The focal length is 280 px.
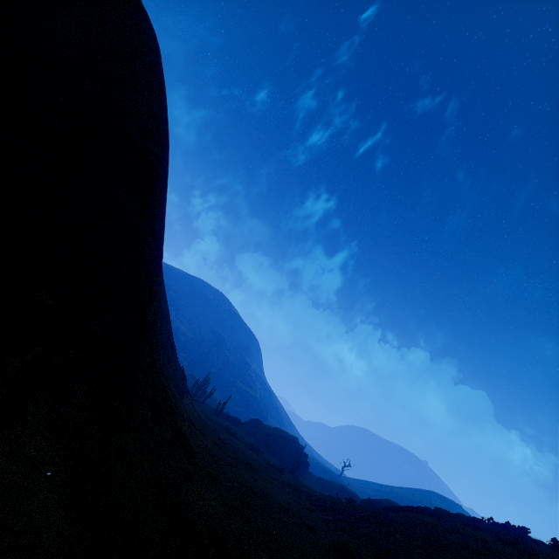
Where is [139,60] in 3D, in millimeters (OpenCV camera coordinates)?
(-5070, -7914, 10109)

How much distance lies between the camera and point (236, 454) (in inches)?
763

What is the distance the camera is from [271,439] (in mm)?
51625

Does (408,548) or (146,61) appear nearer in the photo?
(146,61)

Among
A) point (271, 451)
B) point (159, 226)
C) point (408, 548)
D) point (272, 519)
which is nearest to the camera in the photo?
point (159, 226)

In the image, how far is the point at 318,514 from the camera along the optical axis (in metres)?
15.8

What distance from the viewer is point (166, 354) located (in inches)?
751

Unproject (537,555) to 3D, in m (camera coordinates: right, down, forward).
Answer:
(11.80, 12.60, 12.78)

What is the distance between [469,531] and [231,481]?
38.6ft

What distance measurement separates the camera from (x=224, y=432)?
1136 inches

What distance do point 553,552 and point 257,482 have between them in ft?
51.1

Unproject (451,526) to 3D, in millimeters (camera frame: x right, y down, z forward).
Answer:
(8698, 12504, 14164)

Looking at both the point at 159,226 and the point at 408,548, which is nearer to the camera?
the point at 159,226

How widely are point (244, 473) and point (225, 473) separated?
398 centimetres

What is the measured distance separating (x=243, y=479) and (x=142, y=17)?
1980 centimetres

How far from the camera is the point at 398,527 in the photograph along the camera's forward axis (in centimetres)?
1309

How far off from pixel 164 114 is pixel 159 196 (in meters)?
4.12

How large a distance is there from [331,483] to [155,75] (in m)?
69.0

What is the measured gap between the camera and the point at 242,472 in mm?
14703

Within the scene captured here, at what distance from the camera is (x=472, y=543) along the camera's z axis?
12.1m

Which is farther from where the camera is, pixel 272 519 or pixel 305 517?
pixel 305 517

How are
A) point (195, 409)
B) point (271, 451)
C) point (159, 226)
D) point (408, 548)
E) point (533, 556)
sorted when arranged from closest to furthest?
point (159, 226), point (408, 548), point (533, 556), point (195, 409), point (271, 451)

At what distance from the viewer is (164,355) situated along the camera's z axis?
17.9 metres
